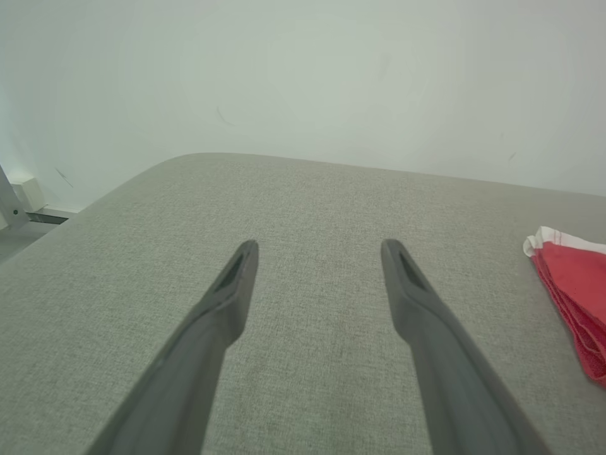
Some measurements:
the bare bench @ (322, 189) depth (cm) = 38.0
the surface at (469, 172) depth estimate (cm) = 61.4
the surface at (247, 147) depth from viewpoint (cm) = 67.3
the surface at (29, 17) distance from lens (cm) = 61.2
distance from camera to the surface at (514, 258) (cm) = 26.9
